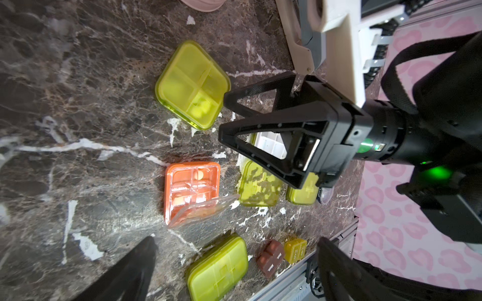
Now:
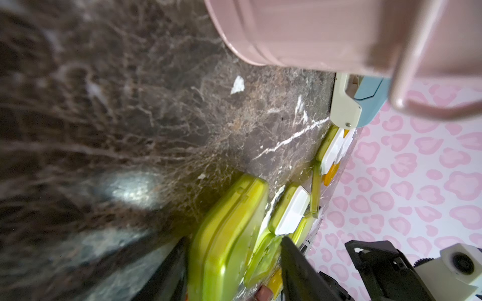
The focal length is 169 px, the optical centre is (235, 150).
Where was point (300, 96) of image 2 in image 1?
[247, 41]
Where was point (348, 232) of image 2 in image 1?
[392, 226]
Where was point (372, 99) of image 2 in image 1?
[313, 40]
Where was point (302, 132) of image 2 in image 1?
[264, 73]
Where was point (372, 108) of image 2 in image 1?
[317, 47]
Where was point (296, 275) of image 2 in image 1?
on the gripper
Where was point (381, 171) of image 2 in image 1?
hidden
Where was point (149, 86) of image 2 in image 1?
[143, 10]
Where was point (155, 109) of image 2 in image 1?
[147, 21]
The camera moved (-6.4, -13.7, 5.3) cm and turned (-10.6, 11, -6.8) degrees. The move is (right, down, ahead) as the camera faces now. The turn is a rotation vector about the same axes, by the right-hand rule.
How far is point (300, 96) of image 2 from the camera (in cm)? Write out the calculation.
Same point in image 1: (247, 41)
Lens distortion: small, but non-square pixels can throw off triangulation
Depth by eye ≈ 15.2 cm
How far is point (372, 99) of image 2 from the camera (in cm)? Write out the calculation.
Same point in image 1: (313, 40)
Lens distortion: small, but non-square pixels can throw off triangulation
Depth by eye ≈ 19.0 cm
